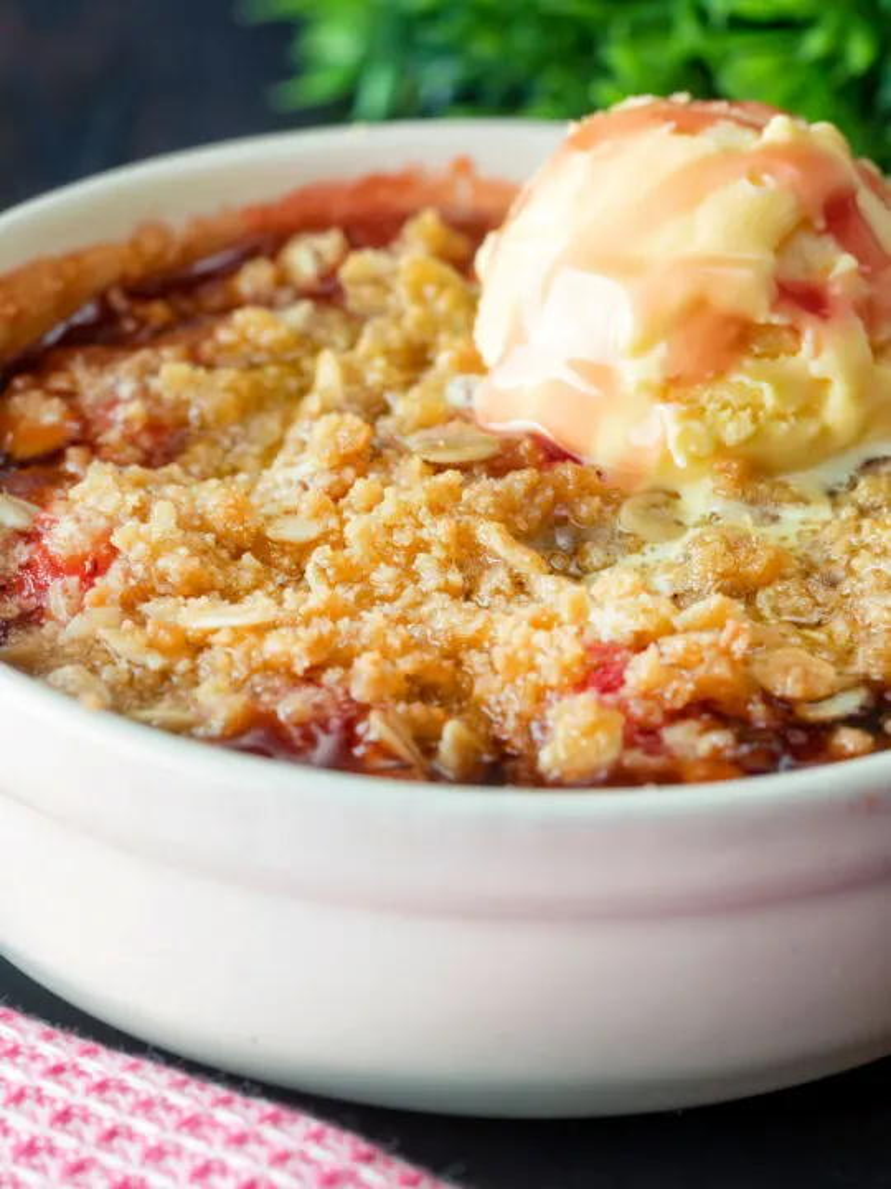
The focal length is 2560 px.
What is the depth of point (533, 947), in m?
0.305
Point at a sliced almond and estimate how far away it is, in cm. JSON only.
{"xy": [454, 445], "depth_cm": 38.0}
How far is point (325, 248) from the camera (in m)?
0.450
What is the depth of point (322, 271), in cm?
44.6
